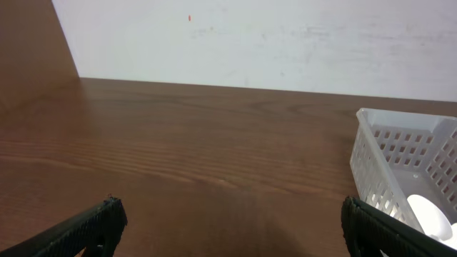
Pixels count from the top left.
fingertips to the white basket at 403,158 under 500 mm? True or false?

True

